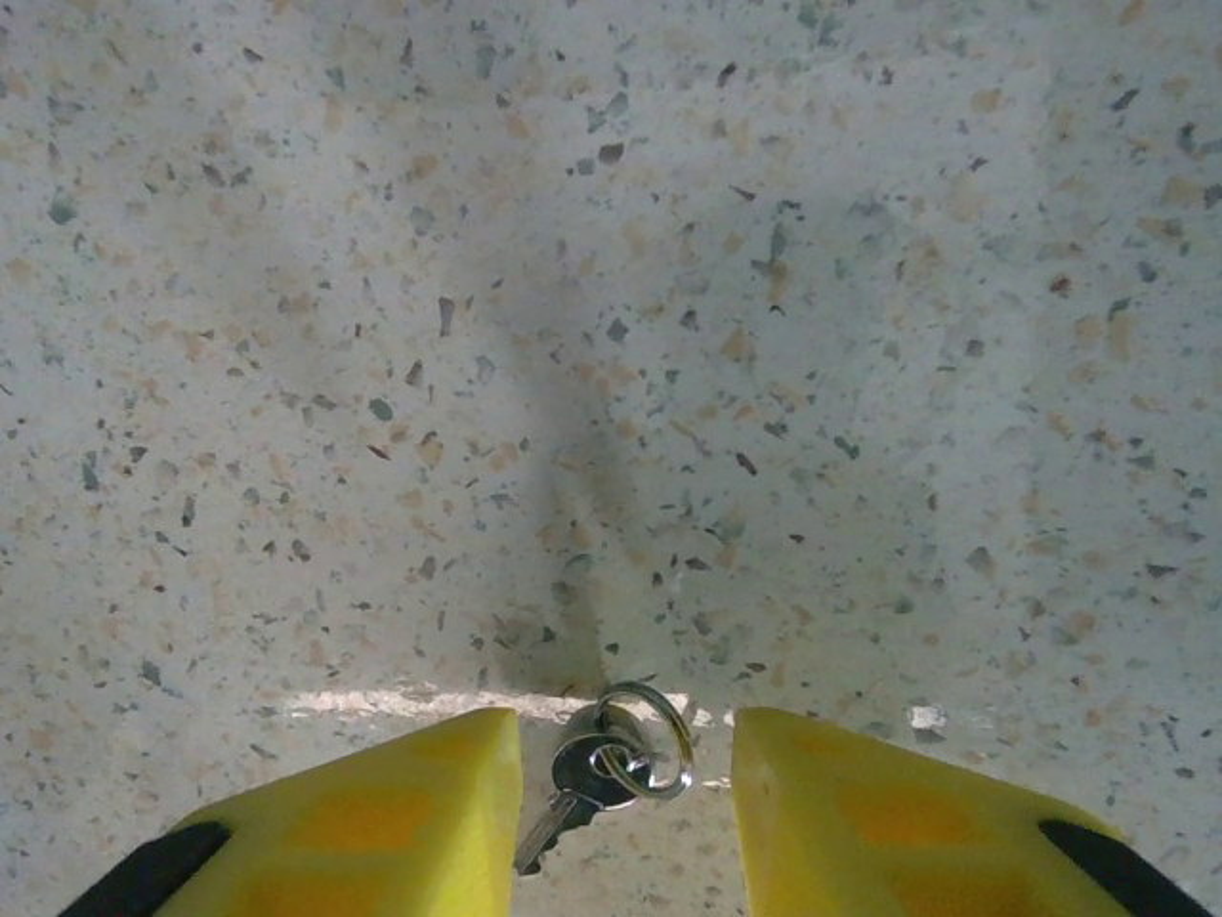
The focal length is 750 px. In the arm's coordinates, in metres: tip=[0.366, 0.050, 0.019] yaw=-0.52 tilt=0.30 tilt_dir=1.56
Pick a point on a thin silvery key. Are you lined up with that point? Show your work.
Thin silvery key: pixel (587, 791)
Spot straight below the gripper: (634, 705)
Error right in the picture ≈ -0.007 m
Error up in the picture ≈ -0.014 m
Picture right, in the arm's axes = (cos(yaw), sin(yaw)) = (cos(-0.52), sin(-0.52)) = (0.868, -0.497)
Picture up, in the arm's axes = (-sin(yaw), cos(yaw)) = (0.497, 0.868)
Move = error right × picture right + error up × picture up = -0.007 × (0.868, -0.497) + (-0.014) × (0.497, 0.868) = (-0.013, -0.009) m
Target = tip + move = (0.366, 0.050) + (-0.013, -0.009) = (0.353, 0.041) m
Length of the move = √((-0.013)² + (-0.009)²) = 0.016 m
Lined up (within 0.02 m)? 0.016 < 0.02, so yes
